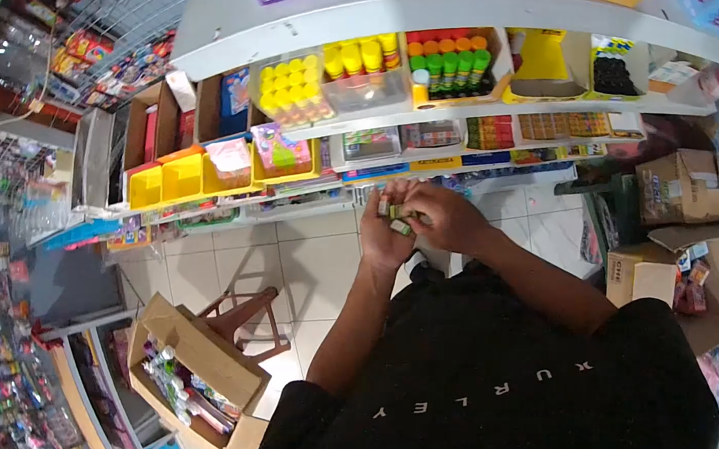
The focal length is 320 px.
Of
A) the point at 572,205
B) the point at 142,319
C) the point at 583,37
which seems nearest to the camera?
the point at 583,37

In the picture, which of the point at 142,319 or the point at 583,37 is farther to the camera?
the point at 142,319

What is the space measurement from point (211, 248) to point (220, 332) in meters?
0.632

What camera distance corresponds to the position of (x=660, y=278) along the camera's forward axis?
506mm

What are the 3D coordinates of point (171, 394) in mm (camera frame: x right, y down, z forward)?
(-651, 568, 809)

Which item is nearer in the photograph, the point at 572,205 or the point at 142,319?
the point at 142,319

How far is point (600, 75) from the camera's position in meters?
0.367

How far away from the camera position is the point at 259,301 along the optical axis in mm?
1503

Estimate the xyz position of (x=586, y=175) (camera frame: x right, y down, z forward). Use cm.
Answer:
(97.9, -20.9, 109.7)

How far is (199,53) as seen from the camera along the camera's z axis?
8.40 inches

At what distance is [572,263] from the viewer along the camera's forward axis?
48.53 inches

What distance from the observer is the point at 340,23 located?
203 mm

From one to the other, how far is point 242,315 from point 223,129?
2.633ft

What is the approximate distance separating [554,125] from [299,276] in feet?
4.108

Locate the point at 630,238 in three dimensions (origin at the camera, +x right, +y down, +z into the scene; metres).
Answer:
(0.946, 0.062, 0.806)

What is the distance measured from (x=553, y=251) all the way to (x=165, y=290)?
7.159ft

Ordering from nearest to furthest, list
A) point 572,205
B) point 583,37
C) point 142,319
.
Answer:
1. point 583,37
2. point 142,319
3. point 572,205

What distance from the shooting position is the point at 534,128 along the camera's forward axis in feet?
2.134

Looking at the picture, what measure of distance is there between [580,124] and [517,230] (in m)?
0.766

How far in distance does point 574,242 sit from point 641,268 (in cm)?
79.3

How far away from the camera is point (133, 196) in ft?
2.723

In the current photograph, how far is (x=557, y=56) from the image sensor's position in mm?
369
